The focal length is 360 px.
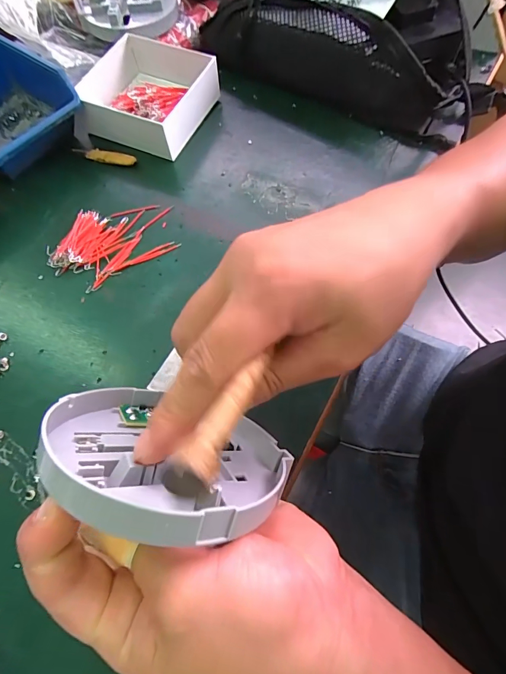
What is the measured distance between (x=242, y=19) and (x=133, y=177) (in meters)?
0.197

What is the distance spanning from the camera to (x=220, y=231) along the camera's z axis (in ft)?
1.070

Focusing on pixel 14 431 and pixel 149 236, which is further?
pixel 149 236

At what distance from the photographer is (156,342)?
283 mm

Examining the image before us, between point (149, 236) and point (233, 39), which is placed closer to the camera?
point (149, 236)

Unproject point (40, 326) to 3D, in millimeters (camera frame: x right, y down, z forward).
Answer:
(-170, -9, 288)

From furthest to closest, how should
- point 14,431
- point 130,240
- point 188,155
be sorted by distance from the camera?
point 188,155 → point 130,240 → point 14,431

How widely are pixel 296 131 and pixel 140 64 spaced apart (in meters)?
0.195

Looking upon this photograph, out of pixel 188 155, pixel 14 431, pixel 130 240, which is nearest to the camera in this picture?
pixel 14 431

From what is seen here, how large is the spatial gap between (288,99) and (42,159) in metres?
0.266

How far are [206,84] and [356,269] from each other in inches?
13.03

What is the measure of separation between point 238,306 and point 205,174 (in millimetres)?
271

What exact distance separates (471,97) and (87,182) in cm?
39.3

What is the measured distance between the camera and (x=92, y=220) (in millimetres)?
324

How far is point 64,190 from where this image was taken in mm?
349

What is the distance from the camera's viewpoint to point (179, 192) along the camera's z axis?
344 mm

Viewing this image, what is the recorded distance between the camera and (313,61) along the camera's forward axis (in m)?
0.364

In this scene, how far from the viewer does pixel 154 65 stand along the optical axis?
1.305ft

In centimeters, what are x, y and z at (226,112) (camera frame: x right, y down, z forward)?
(-2.9, -24.4, 39.2)

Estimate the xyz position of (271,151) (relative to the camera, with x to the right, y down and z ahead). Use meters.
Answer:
(0.018, -0.186, 0.360)

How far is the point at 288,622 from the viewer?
119 mm

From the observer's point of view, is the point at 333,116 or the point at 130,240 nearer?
the point at 130,240

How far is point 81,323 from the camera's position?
0.288 metres
